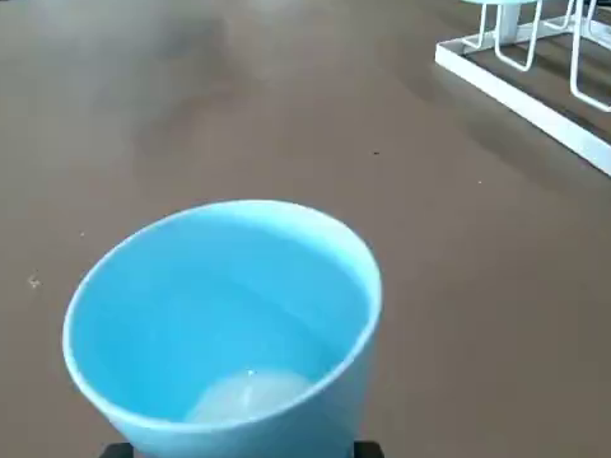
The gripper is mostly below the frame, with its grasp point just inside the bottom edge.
### Say how the jaws should travel, in their own frame, to arrive at the blue ceramic cup at x=228, y=291.
Travel 6 mm left, 50 mm up and 12 mm forward.

